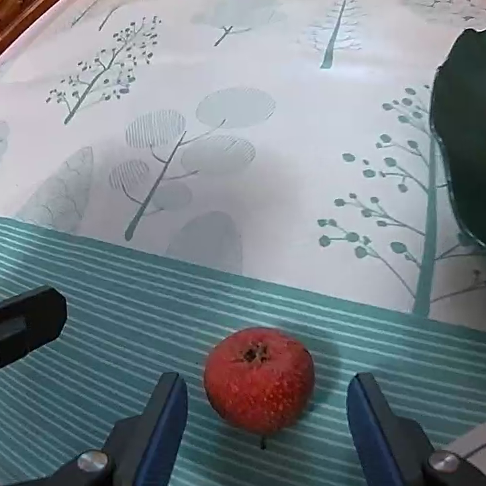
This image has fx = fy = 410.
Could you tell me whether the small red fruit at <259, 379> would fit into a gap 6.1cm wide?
yep
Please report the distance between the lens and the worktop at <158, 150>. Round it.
20cm.
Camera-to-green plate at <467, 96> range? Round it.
Around 15cm.
